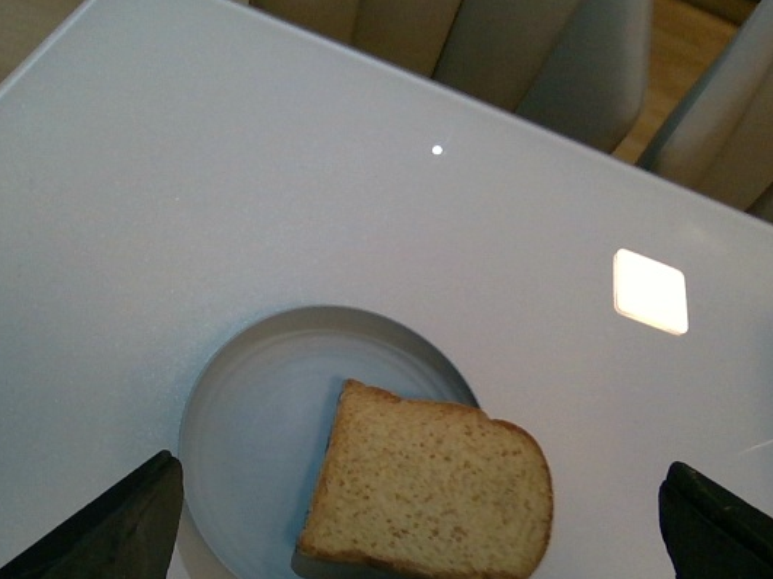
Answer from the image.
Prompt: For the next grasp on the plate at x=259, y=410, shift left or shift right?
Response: Hmm, left.

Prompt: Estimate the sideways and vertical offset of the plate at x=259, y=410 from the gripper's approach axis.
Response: It's 7.5 centimeters left and 14.8 centimeters down in the gripper's frame.

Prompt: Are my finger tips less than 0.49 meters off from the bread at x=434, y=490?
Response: Yes

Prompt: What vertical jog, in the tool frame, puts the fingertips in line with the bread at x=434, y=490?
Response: It's 17.2 centimeters down.

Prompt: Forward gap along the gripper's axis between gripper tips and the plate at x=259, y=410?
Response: 22.6 centimeters.

